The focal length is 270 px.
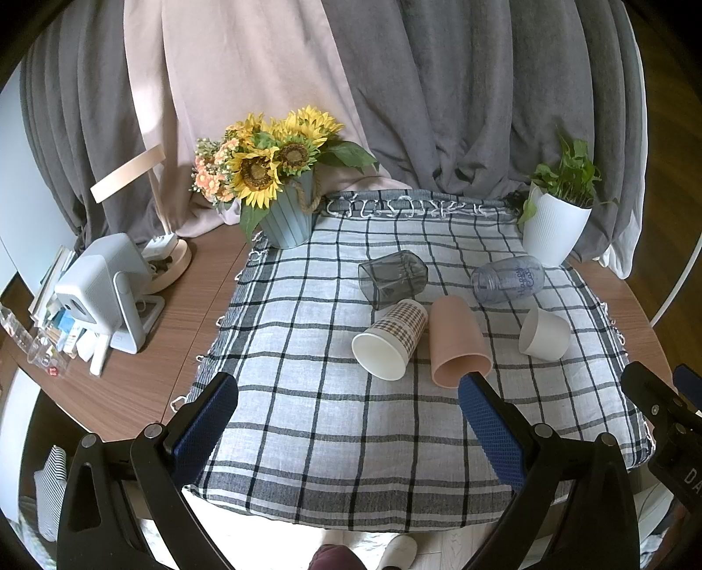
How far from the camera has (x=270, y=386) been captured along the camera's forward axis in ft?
1.086

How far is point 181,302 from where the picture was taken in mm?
465

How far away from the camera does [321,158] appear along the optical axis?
50.2cm

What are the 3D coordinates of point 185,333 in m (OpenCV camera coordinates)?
(-0.286, 0.064, 0.409)

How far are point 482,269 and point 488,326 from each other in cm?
8.9

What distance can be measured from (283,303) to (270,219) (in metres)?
0.168

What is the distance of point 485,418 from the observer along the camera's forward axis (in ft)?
0.265

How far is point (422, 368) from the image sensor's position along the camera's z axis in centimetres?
33.5

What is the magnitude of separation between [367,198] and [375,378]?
1.389 ft

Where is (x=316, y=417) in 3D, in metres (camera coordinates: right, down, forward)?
(-0.038, 0.143, 0.300)

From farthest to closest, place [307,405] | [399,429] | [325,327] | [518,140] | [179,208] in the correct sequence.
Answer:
[179,208] → [518,140] → [325,327] → [307,405] → [399,429]

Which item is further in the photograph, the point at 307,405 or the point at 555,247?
the point at 555,247

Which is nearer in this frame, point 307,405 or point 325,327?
point 307,405

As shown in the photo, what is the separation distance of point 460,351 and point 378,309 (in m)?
0.164

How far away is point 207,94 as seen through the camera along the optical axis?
373 mm

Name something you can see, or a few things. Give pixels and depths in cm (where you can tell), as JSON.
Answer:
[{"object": "plaid-patterned paper cup", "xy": [391, 340], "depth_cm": 29.1}, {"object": "tall pink plastic cup", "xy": [456, 342], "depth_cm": 28.0}, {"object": "clear printed glass cup", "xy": [509, 279]}, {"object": "smoky grey glass tumbler", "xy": [393, 279]}, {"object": "green plant", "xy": [554, 228], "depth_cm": 38.6}, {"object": "bare wooden table", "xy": [145, 373], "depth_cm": 35.1}]

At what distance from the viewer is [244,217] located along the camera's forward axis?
42.1 centimetres

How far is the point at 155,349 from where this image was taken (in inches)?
15.22
